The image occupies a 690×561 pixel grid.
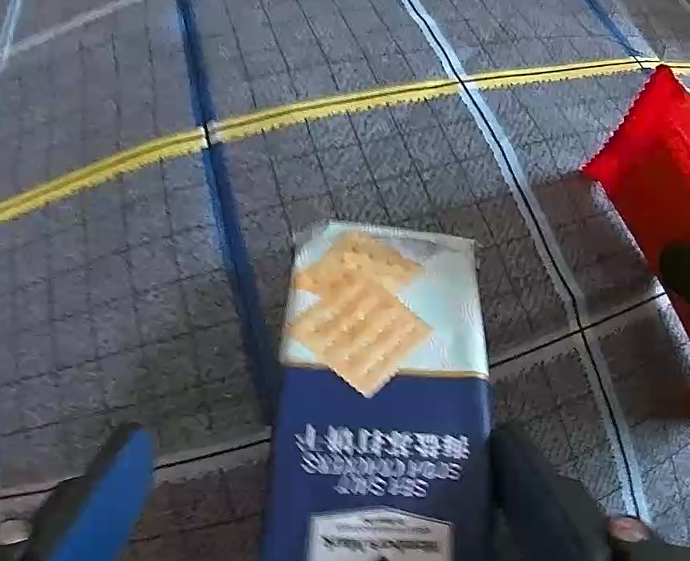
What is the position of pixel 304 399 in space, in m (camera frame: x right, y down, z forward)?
(-0.009, 0.027, 0.111)

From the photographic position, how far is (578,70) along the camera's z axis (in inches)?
7.68

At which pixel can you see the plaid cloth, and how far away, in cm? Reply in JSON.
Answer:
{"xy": [243, 31], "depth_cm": 19.4}

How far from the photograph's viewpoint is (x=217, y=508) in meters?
0.13

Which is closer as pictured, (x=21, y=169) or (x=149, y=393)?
(x=149, y=393)

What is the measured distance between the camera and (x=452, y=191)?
16.7cm

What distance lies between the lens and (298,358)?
118 millimetres

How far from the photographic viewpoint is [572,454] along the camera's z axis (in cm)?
13.7

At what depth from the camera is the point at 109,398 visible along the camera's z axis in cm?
13.7

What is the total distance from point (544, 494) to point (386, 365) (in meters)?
0.05

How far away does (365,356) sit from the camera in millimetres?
119

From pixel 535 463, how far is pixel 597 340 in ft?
0.25

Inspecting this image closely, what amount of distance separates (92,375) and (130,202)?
0.202ft

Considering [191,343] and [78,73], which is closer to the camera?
[191,343]

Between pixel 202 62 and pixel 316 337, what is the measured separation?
5.27 inches

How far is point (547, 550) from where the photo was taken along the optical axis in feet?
0.25

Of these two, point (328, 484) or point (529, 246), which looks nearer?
point (328, 484)

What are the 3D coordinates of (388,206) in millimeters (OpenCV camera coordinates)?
(15, -25, 164)
